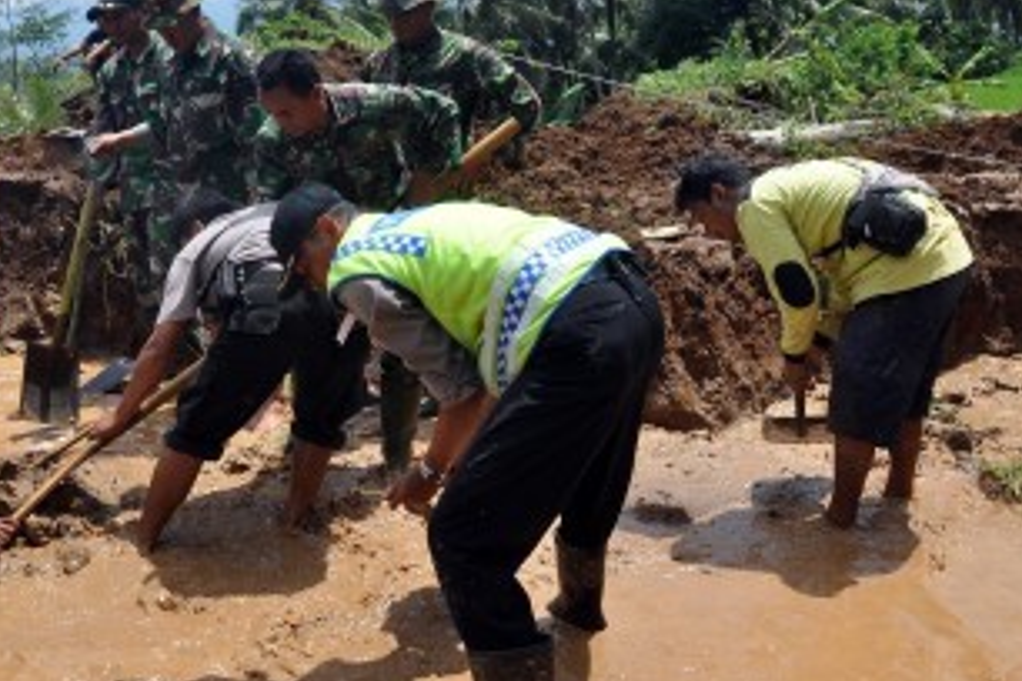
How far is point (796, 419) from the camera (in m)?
6.055
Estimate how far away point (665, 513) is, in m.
5.207
